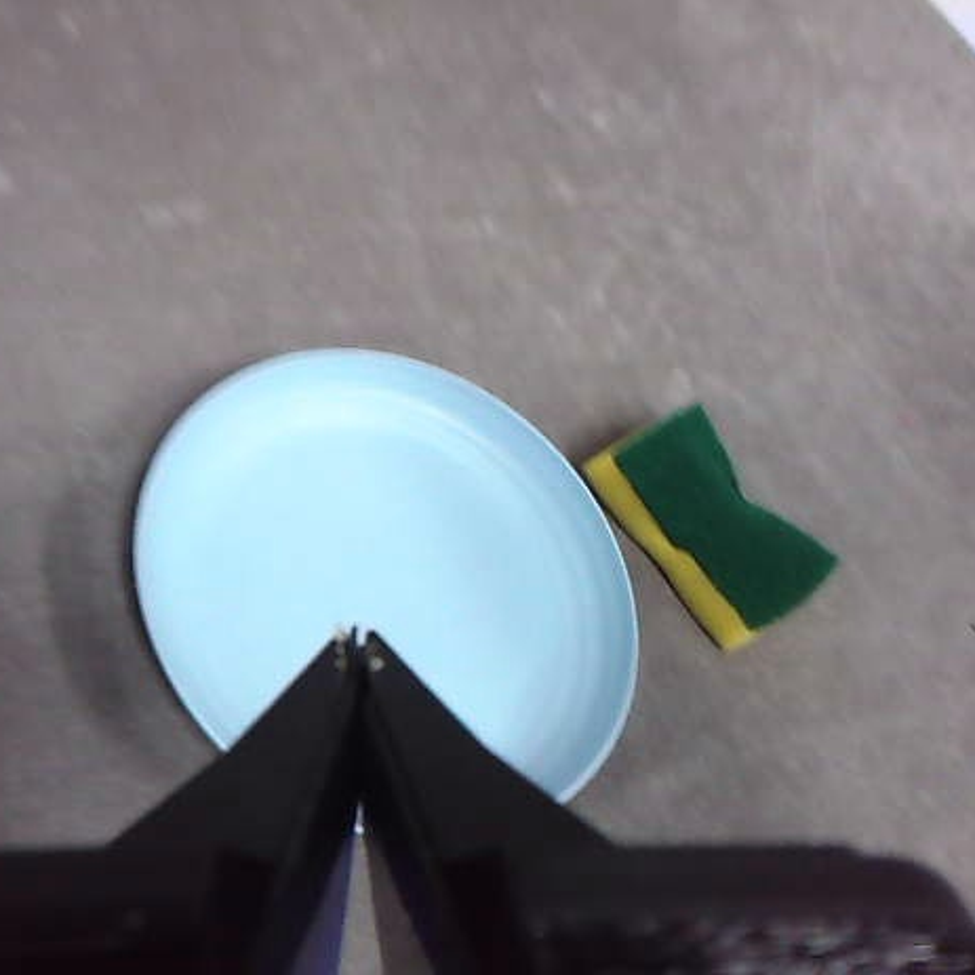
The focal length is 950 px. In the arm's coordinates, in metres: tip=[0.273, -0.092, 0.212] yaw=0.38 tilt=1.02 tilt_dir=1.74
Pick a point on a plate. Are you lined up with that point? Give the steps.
Plate: at (384, 535)
Going straight down, the gripper lands at: (140, 937)
Offset right in the image ≈ 0.078 m
Offset up in the image ≈ 0.151 m
Image right, in the arm's axes = (cos(yaw), sin(yaw)) = (cos(0.38), sin(0.38)) = (0.929, 0.371)
Image up, in the arm's axes = (-sin(yaw), cos(yaw)) = (-0.371, 0.929)
Move = offset right * image right + offset up * image up = 0.078 * (0.929, 0.371) + 0.151 * (-0.371, 0.929) = (0.016, 0.169) m
Target = tip + move = (0.273, -0.092) + (0.016, 0.169) = (0.289, 0.077) m
Length of the move = sqrt(0.016^2 + 0.169^2) = 0.170 m
Lined up (within 0.02 m)? 0.170 >= 0.02, so no
